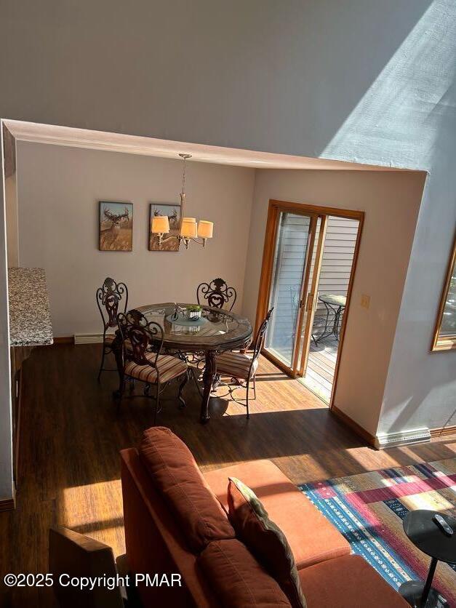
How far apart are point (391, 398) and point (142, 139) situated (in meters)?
3.17

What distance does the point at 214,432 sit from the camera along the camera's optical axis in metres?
4.36

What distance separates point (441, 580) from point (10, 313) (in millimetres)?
3267

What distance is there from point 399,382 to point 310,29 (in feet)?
9.92

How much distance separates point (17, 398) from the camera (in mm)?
4352

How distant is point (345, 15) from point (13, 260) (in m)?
3.80

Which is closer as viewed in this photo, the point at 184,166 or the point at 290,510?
the point at 290,510

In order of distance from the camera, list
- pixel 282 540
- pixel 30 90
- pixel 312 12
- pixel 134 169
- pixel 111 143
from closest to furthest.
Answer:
1. pixel 282 540
2. pixel 30 90
3. pixel 312 12
4. pixel 111 143
5. pixel 134 169

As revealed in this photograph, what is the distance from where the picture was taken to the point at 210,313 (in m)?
5.42

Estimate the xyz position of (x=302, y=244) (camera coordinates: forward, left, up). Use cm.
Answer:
(568, -92, 73)

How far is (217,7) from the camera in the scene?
2688 millimetres

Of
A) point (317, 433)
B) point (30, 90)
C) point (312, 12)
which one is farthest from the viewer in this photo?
point (317, 433)

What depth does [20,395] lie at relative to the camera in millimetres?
4582

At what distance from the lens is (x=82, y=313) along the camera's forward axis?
242 inches

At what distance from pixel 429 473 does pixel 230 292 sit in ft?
12.3

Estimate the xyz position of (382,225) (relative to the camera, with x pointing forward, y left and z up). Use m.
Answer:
(4.25, -1.42, 0.73)

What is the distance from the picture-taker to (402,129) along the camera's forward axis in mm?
3490

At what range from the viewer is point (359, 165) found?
3.56 metres

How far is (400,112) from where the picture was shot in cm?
343

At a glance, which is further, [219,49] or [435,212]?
[435,212]

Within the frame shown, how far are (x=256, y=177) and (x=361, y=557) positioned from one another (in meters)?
5.26

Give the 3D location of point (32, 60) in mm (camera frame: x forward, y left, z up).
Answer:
(2422, 1025, 1279)

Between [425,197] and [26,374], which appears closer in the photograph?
[425,197]
